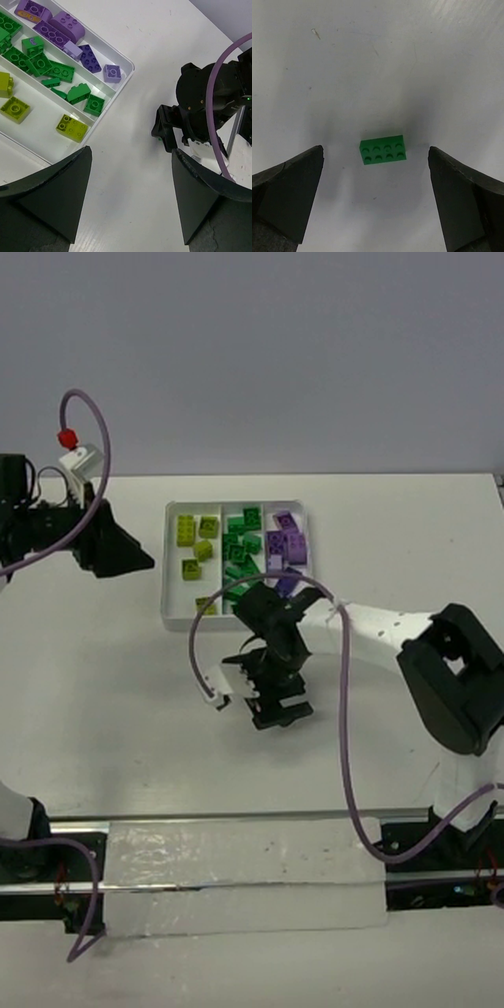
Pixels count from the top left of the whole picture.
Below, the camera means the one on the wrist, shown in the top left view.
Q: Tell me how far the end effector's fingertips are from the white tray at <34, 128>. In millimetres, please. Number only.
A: 270
